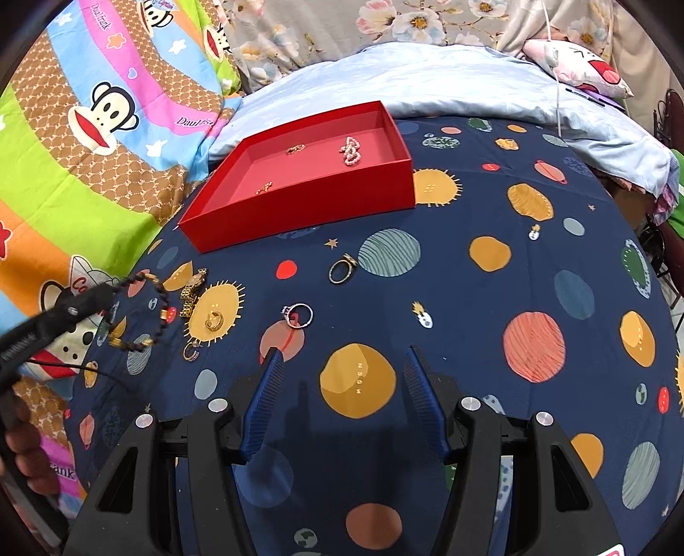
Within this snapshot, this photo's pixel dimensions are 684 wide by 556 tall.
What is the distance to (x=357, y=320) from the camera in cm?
17.7

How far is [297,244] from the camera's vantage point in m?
0.235

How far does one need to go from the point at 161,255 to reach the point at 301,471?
0.337m

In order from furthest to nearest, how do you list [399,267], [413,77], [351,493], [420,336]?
1. [413,77]
2. [399,267]
3. [420,336]
4. [351,493]

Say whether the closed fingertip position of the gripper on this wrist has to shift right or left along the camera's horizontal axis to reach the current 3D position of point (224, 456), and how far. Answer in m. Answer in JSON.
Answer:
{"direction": "left", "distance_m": 0.036}

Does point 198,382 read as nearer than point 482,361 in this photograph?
No

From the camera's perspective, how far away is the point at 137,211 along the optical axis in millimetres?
352

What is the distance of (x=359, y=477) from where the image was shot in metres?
0.116

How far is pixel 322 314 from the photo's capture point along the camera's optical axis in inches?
7.39

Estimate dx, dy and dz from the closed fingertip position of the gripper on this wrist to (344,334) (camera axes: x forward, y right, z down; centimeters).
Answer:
(4.4, -0.1, -0.6)

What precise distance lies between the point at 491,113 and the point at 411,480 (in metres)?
0.499

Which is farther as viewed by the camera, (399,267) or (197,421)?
(399,267)

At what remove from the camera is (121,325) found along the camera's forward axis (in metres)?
0.243

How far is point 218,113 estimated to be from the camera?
0.545 meters

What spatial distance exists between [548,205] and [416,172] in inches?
5.78

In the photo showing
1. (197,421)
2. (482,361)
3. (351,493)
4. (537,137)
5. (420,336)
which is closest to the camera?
(197,421)

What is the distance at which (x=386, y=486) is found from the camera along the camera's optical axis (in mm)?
110

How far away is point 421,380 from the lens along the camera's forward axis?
3.57 inches

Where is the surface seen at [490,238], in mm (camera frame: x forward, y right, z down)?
(187, 119, -40)

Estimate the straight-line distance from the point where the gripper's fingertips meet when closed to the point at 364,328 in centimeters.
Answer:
4.6

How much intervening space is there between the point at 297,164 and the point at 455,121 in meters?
0.264

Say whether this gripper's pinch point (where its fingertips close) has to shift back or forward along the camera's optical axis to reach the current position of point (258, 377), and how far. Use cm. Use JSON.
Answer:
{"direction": "back", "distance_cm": 3.9}

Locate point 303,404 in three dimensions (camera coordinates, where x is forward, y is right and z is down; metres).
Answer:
(0.151, -0.025, 0.071)

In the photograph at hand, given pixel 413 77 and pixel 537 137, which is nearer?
pixel 537 137

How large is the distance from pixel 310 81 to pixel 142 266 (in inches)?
31.61

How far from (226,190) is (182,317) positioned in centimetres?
19.6

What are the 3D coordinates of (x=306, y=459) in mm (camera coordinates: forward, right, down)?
(129, -21, 99)
